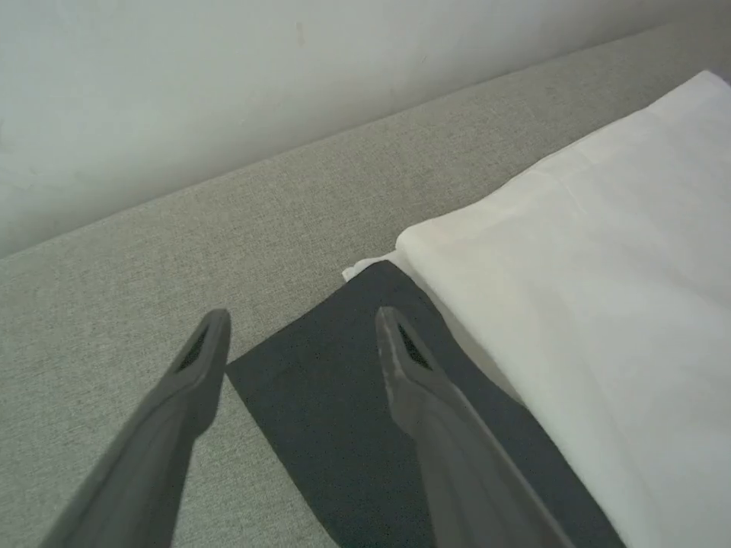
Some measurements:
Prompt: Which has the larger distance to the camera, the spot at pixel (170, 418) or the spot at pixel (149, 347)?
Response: the spot at pixel (149, 347)

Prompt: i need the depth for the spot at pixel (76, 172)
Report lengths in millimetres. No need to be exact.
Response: approximately 288mm

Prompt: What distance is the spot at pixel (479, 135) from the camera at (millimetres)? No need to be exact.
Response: approximately 272mm

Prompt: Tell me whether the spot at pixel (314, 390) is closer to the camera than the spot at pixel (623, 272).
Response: yes

